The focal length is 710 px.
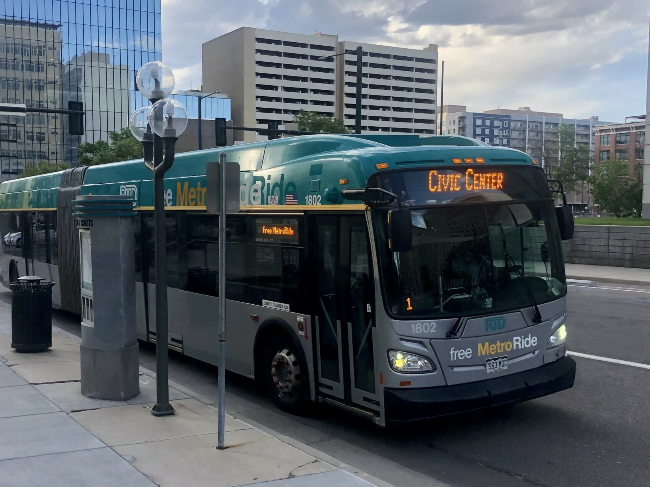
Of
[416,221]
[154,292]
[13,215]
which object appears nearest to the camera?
[416,221]

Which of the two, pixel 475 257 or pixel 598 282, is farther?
pixel 598 282

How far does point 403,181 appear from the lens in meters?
6.67

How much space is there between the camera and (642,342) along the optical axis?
11.6 metres

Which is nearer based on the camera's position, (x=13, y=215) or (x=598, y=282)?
(x=13, y=215)

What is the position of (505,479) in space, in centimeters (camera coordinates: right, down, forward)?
(151, 198, 610)

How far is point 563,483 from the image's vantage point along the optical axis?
235 inches

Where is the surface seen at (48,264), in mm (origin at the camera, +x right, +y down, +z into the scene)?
(-5860, 439, 14793)

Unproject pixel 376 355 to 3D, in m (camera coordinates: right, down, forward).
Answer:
(0.47, 1.03, 6.58)

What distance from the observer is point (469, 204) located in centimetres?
684

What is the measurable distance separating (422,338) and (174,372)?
15.9ft

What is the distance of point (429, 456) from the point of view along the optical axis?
6721mm

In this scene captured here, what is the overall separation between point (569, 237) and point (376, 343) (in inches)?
104

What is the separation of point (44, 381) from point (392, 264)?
4959 millimetres

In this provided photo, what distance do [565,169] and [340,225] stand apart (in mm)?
59726

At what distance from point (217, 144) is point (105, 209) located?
15.2 metres

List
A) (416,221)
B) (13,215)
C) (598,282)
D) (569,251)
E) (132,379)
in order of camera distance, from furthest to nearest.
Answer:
(569,251)
(598,282)
(13,215)
(132,379)
(416,221)

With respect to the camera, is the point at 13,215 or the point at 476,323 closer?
the point at 476,323

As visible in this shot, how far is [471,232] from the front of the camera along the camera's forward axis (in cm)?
678

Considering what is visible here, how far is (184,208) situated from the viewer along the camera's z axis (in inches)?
382

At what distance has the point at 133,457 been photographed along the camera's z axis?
5.98 meters

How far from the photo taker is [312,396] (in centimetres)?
751

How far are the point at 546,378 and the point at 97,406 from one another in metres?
4.70
